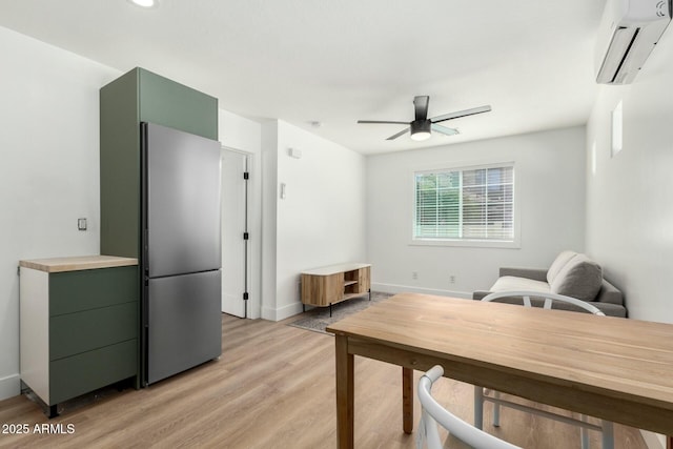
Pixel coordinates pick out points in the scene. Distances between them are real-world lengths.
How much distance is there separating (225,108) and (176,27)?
1.46m

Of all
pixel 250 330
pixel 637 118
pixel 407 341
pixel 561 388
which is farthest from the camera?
pixel 250 330

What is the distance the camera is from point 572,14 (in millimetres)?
2014

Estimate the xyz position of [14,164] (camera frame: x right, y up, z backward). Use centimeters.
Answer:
(-221, 41, -221)

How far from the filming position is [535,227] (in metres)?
4.56

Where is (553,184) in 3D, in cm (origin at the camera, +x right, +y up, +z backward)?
(299, 55, -444)

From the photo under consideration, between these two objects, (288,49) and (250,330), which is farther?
(250,330)

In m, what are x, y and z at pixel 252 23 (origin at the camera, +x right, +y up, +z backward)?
(-0.55, 1.33, -2.13)

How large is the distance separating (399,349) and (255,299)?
328cm

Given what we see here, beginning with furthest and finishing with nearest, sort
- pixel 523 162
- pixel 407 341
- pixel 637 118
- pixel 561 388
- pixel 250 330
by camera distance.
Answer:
pixel 523 162
pixel 250 330
pixel 637 118
pixel 407 341
pixel 561 388

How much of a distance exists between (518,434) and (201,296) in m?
2.40

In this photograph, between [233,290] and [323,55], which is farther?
[233,290]

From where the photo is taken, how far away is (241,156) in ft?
13.4

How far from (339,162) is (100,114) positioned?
10.8ft

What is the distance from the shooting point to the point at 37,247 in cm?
231

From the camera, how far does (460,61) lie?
261 cm

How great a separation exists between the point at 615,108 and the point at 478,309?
239 cm

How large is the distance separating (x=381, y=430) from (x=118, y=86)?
303cm

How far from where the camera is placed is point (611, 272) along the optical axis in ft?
9.02

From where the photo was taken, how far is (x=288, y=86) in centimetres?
308

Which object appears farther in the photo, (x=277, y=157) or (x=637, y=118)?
(x=277, y=157)

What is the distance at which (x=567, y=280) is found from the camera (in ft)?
8.46

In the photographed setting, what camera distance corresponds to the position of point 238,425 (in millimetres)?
1941
